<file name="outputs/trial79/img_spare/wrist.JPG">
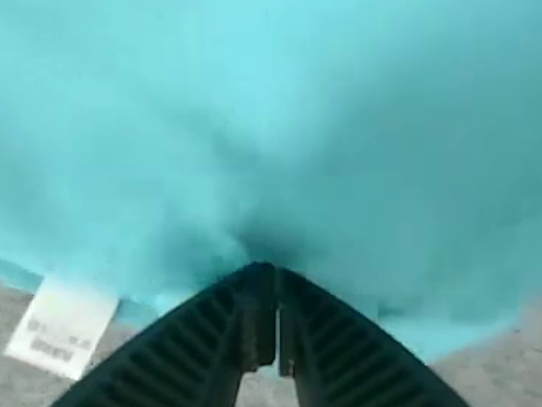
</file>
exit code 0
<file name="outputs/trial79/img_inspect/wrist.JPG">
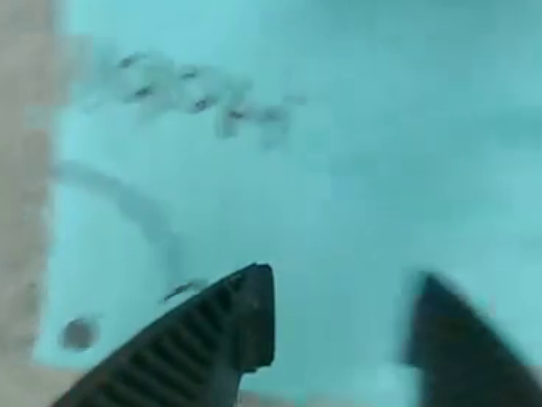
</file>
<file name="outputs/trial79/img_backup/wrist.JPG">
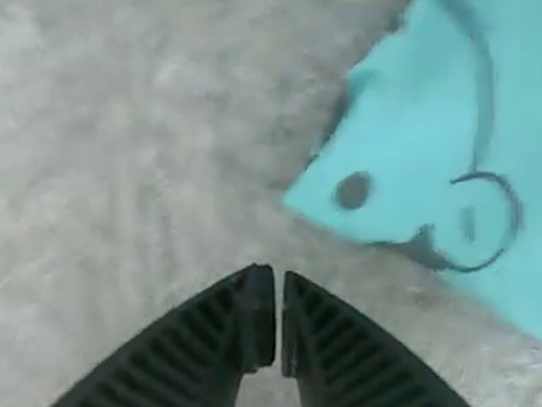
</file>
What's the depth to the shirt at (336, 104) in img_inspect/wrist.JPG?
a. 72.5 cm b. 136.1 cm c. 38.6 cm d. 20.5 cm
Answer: d. 20.5 cm
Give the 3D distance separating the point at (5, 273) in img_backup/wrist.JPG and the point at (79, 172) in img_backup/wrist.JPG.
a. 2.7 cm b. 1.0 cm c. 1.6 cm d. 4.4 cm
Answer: d. 4.4 cm
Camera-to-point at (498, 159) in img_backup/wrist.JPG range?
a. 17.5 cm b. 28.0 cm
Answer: a. 17.5 cm
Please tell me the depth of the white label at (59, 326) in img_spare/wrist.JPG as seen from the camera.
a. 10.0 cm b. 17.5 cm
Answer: b. 17.5 cm
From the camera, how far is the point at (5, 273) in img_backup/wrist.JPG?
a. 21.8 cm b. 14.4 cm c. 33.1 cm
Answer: a. 21.8 cm
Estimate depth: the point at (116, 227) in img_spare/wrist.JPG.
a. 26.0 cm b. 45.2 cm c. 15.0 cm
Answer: c. 15.0 cm
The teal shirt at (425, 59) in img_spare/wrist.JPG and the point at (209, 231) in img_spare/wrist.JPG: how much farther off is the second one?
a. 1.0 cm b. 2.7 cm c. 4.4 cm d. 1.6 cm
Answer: b. 2.7 cm
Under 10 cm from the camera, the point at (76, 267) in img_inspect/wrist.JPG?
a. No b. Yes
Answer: a. No
